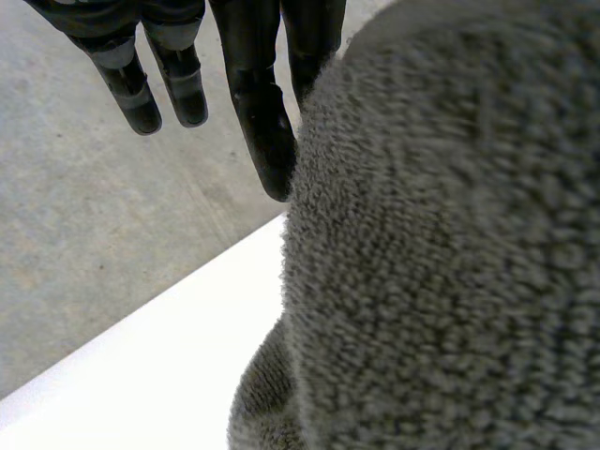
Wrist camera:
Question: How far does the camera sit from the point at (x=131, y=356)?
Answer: About 49.7 centimeters from the camera.

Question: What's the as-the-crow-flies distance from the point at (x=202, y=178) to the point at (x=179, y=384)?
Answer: Looks like 41.3 centimeters.

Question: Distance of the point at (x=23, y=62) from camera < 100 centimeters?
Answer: Yep

